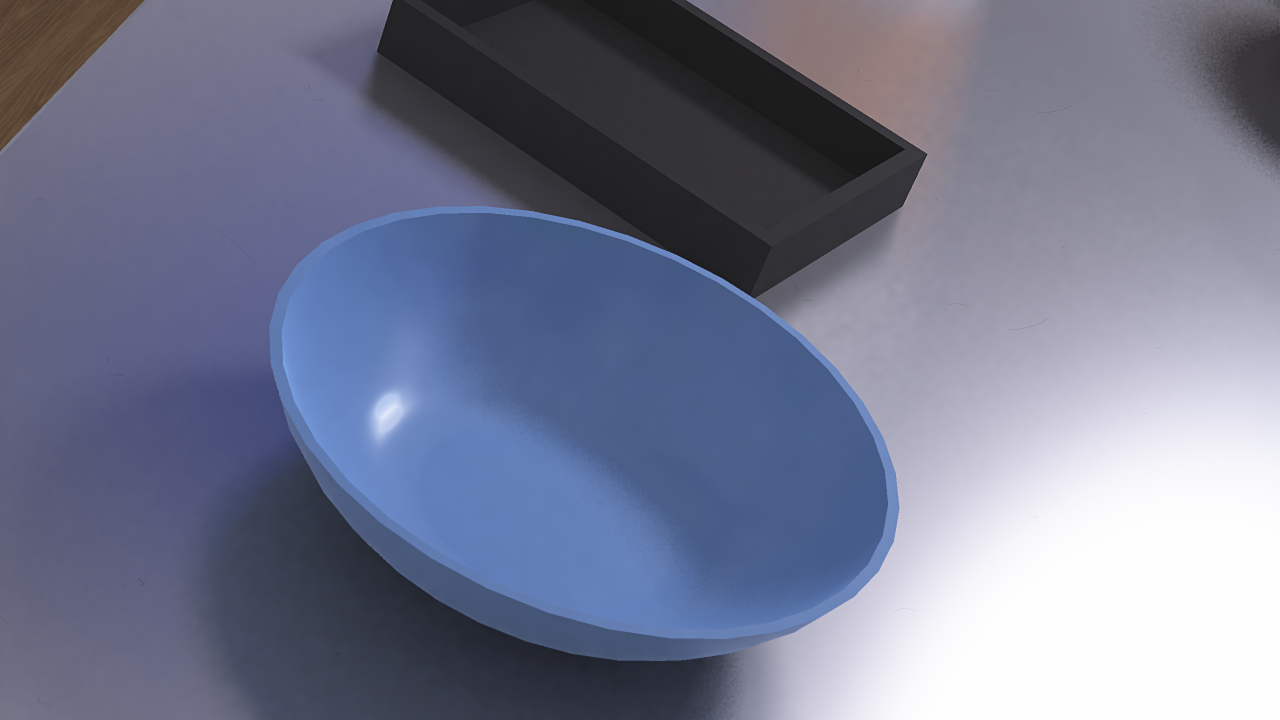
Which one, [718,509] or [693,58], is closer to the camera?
[718,509]

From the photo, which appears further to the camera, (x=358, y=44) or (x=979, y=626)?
(x=358, y=44)

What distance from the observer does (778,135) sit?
803 millimetres

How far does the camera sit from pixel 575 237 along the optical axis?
0.64 metres

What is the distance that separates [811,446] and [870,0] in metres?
0.35

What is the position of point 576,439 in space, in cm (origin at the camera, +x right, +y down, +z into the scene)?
(-1.7, 2.1, 62.8)

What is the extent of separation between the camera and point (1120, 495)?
0.70 m

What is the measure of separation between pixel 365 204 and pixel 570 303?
0.08 meters

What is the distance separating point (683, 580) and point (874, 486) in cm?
5.4

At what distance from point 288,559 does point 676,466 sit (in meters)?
0.12

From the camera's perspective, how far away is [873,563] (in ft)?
1.86

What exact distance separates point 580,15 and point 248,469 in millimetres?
294

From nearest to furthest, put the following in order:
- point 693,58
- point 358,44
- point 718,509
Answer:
point 718,509, point 358,44, point 693,58

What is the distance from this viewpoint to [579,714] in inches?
21.70

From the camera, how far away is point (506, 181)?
72.7cm

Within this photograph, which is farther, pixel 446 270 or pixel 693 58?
pixel 693 58

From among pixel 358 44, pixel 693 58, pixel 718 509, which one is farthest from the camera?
pixel 693 58

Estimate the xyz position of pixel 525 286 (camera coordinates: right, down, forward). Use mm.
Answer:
(-31, -20, 640)

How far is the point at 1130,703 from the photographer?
2.049 feet

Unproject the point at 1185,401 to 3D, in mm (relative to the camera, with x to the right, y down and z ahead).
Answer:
(174, 13, 759)

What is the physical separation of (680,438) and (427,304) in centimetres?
7.6

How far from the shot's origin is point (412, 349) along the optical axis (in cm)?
61.9

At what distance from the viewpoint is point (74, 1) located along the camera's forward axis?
2068 mm
